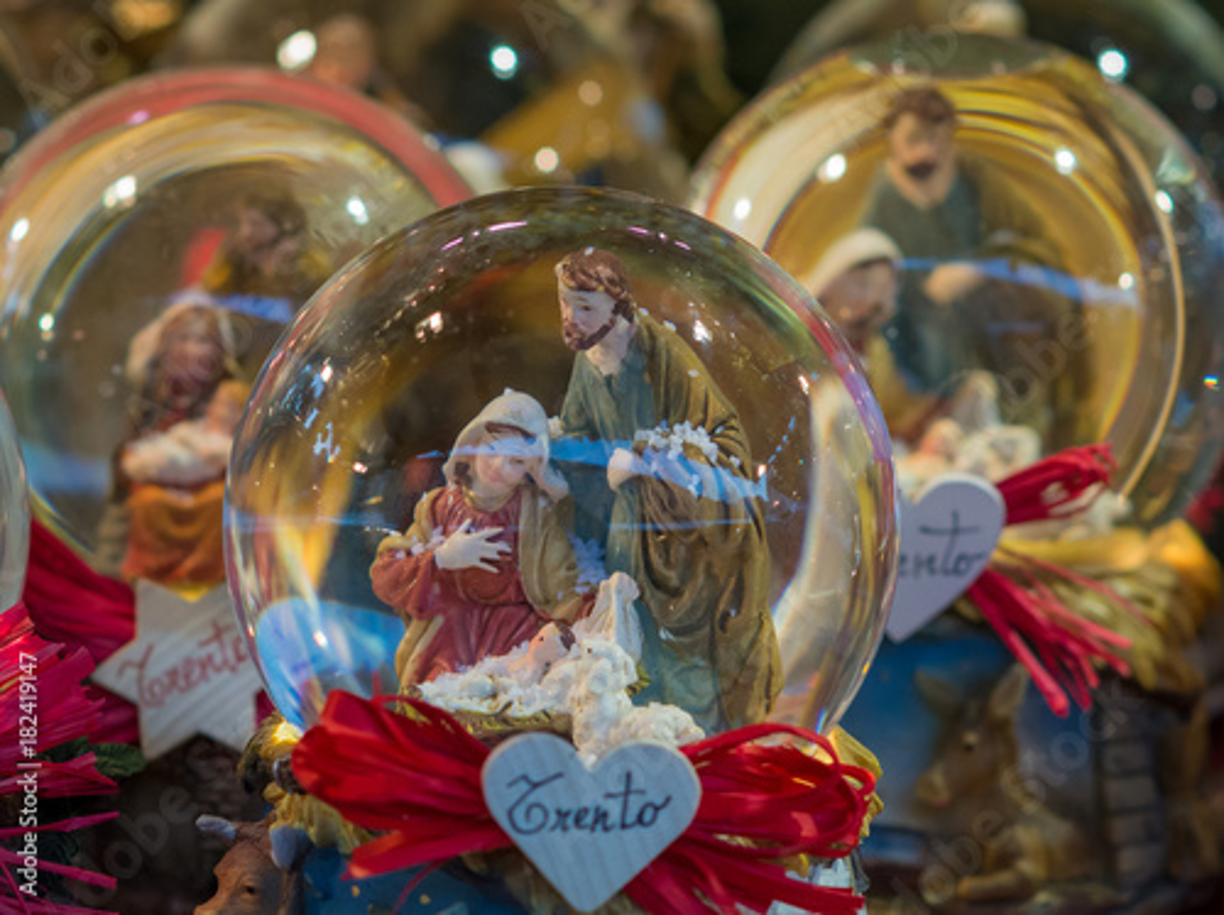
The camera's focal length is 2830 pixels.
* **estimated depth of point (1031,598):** 43.0 cm
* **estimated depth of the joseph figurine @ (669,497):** 32.0 cm
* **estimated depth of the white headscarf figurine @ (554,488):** 31.9 cm
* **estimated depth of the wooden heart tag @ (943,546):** 41.4 cm
